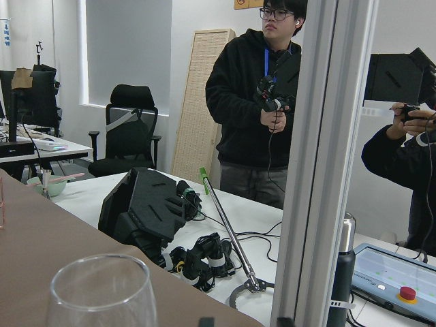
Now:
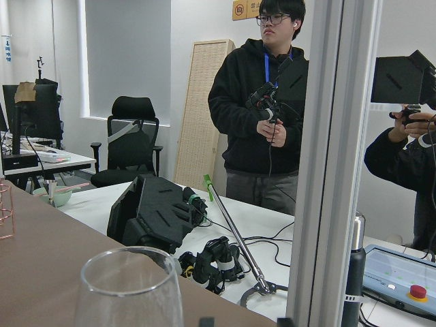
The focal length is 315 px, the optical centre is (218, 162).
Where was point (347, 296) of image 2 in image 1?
[333, 302]
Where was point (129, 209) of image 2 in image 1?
[121, 202]
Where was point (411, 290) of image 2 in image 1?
[400, 291]
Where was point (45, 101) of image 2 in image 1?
[42, 88]
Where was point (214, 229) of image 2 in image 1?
[208, 223]
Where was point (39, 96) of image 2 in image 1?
[35, 83]
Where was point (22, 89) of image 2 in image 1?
[18, 75]
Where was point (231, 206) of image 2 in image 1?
[226, 200]
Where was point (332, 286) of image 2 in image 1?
[316, 292]
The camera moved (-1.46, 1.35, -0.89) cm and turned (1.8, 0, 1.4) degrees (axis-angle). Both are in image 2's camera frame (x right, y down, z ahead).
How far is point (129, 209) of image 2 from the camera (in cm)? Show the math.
Same point in image 1: (121, 202)
Lens distortion: small
Corrected for the turn = (121, 202) rotated by (-1.8, 0, -1.4) degrees = (122, 214)
Shift in x = 122 - 129 = -7 px, too small to triangulate
Depth ≈ 84.8 cm
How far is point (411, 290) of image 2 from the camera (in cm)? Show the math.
Same point in image 1: (400, 291)
Lens distortion: small
Corrected for the turn = (400, 291) rotated by (-1.8, 0, -1.4) degrees = (406, 298)
Shift in y = 298 - 290 = 8 px, too small to triangulate
Depth ≈ 65.8 cm
